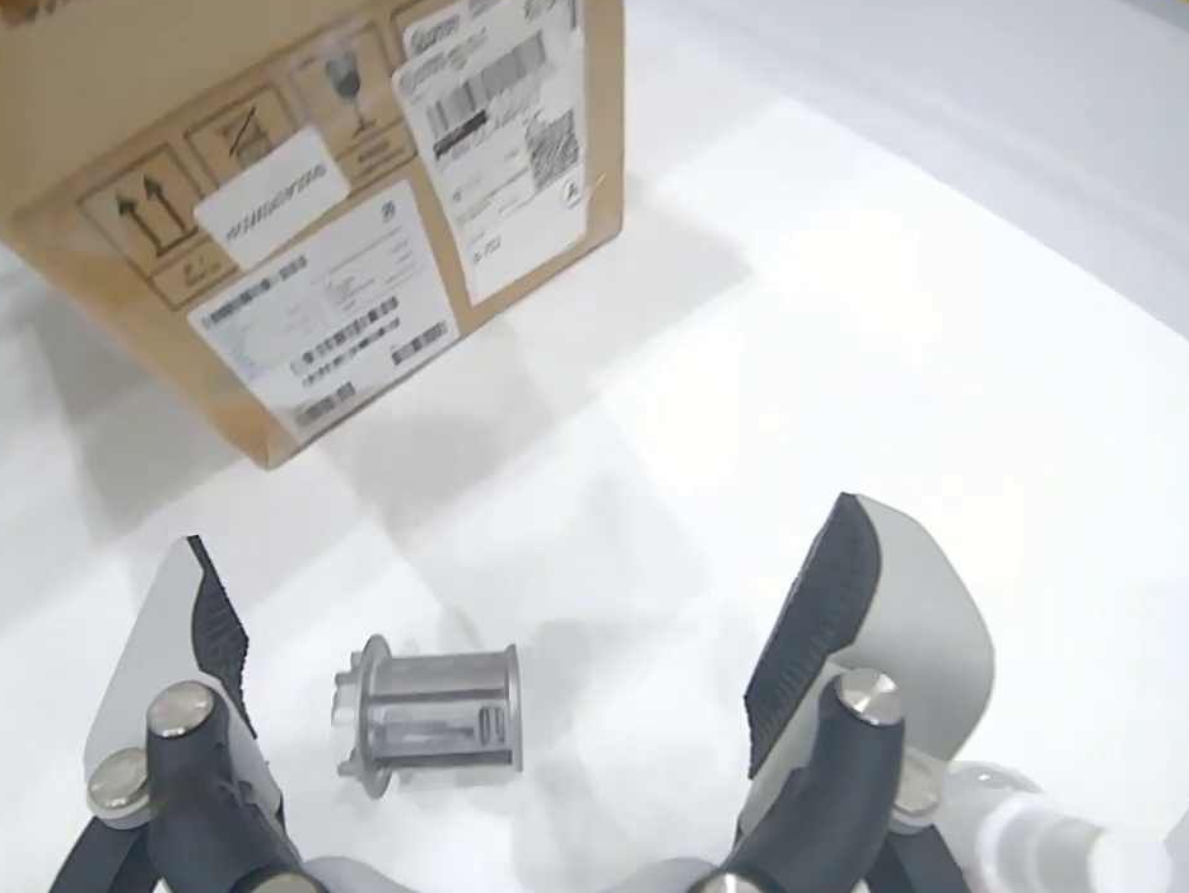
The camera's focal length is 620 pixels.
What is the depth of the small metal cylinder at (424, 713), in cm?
19.8
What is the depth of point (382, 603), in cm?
27.1
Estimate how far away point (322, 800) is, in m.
0.24
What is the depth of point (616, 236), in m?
0.34
